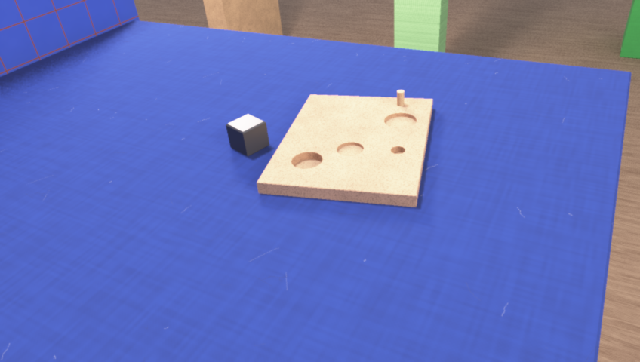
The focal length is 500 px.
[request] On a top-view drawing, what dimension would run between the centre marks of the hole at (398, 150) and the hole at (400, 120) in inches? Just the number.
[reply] 2.2
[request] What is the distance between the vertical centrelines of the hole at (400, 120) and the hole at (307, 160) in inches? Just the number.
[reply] 4.3
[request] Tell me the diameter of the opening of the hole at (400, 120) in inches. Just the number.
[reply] 1.3
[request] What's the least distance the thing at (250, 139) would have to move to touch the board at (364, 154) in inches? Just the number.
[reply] 0.7
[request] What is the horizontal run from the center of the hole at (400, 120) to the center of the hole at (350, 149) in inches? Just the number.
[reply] 2.8
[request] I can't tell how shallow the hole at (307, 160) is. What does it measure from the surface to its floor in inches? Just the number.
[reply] 0.3
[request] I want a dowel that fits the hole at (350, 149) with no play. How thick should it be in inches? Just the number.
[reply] 1.0
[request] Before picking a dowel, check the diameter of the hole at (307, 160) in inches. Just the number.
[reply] 1.1
